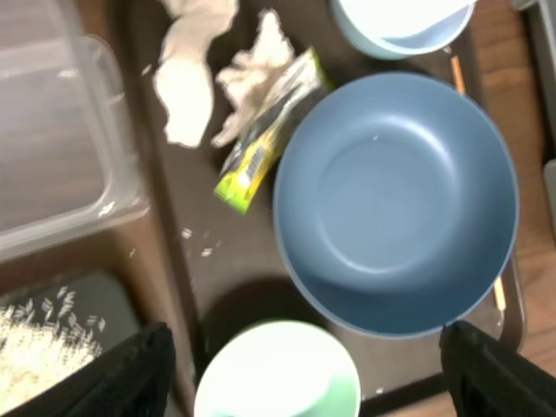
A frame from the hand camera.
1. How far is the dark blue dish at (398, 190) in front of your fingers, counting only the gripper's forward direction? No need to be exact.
24 cm.
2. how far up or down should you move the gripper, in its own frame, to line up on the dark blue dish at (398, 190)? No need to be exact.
In the gripper frame, the vertical correction needed to align with the dark blue dish at (398, 190) is 6 cm down.
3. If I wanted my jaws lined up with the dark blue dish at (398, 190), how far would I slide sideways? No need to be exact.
For the dark blue dish at (398, 190): 8 cm right.
